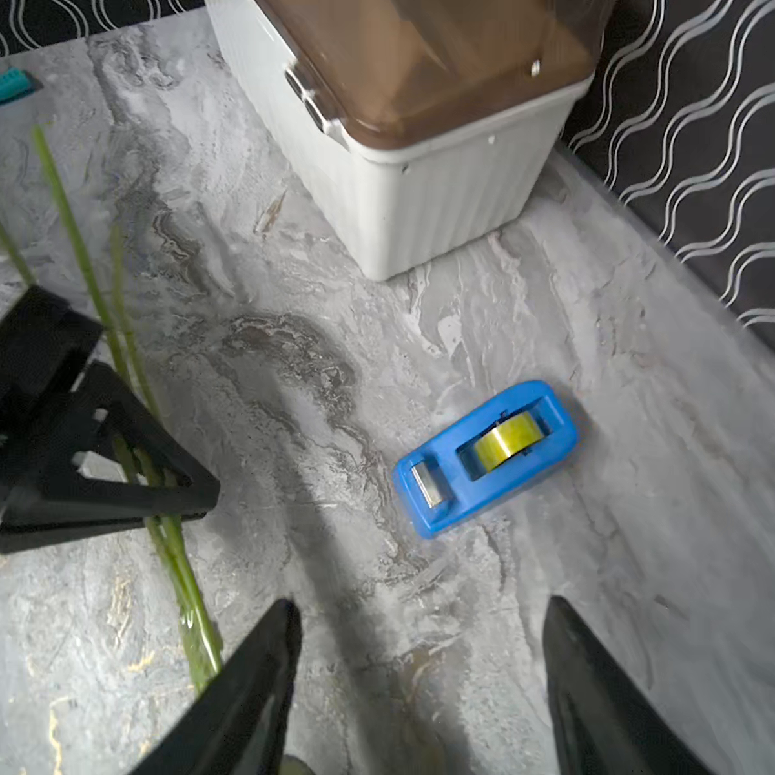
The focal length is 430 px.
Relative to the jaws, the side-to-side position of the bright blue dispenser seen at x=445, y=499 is one centimetre right.
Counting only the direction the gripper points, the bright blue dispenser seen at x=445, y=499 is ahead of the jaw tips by fourteen centimetres.
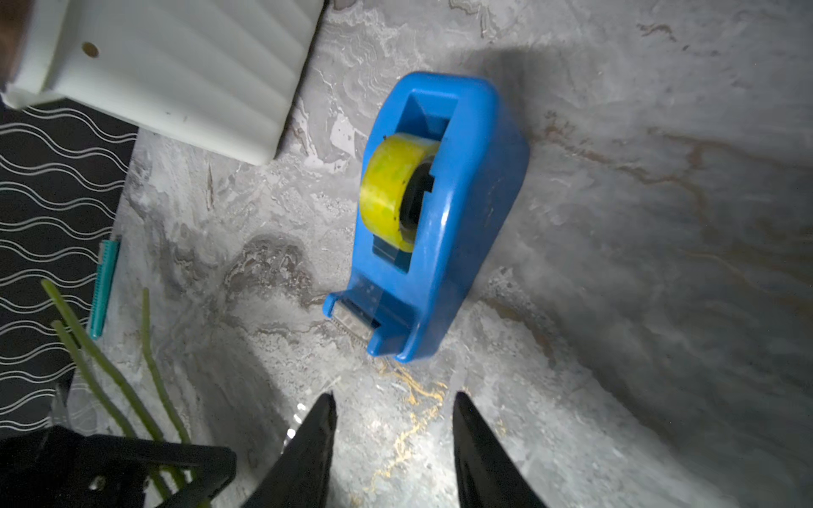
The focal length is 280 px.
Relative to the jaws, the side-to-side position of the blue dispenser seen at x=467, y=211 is three centimetres right.
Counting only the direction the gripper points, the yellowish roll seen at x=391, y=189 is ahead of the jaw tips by four centimetres.
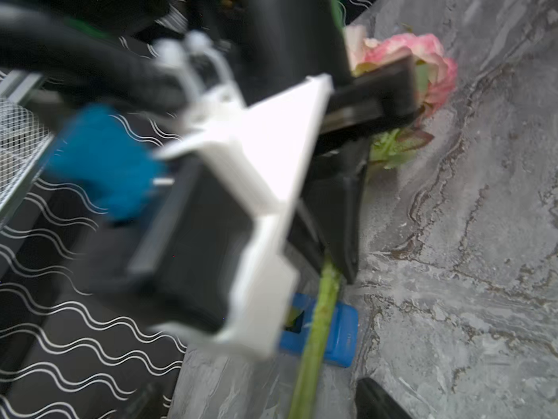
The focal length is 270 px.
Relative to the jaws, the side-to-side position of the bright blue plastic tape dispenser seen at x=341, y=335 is seven centimetres right.
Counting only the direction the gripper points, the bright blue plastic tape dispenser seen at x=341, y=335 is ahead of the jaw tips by ten centimetres.
